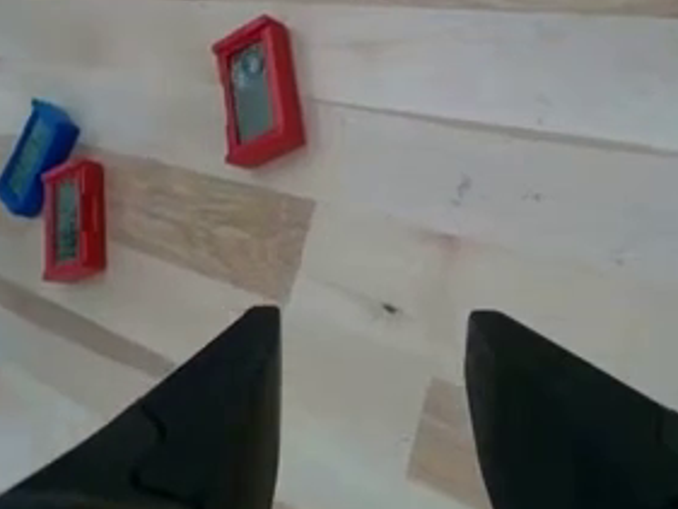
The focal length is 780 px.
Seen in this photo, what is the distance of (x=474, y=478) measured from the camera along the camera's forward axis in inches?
11.06

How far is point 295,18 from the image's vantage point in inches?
14.21

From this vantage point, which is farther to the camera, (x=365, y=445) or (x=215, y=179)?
(x=215, y=179)

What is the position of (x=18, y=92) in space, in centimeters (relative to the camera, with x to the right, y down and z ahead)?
(-21.0, -10.6, 49.5)

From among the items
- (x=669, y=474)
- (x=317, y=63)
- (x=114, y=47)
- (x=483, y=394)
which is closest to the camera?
(x=669, y=474)

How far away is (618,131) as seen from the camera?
0.27m

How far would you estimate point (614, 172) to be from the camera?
0.27 meters

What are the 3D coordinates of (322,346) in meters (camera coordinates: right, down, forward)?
(-0.007, 0.037, 0.326)

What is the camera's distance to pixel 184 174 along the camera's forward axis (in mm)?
390

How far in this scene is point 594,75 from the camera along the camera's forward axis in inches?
10.83

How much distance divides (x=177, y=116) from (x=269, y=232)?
0.09 metres

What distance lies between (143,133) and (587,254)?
0.25m

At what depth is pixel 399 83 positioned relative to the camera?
1.055 feet

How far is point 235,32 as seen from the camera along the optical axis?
36.0cm

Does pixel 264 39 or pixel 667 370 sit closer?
pixel 667 370

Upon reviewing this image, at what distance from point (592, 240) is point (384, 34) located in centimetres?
12.7

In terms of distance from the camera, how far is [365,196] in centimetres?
32.4

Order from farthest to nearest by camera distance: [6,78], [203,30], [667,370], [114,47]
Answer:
[6,78] → [114,47] → [203,30] → [667,370]

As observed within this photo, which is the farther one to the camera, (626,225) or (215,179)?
(215,179)

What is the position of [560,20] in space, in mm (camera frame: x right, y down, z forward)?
(81, -86, 285)

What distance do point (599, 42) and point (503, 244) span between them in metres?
0.08
